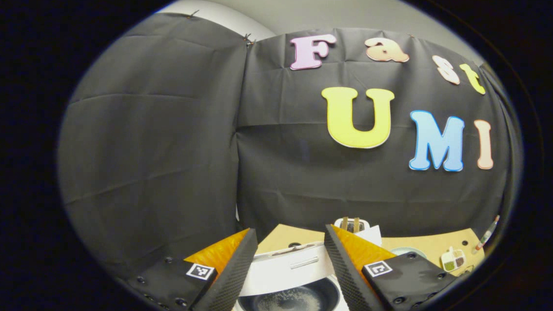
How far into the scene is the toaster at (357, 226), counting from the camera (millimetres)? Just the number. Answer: 423
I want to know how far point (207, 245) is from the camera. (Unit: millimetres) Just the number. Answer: 751
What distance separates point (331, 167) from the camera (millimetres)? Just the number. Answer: 708
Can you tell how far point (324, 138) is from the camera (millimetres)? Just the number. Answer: 720
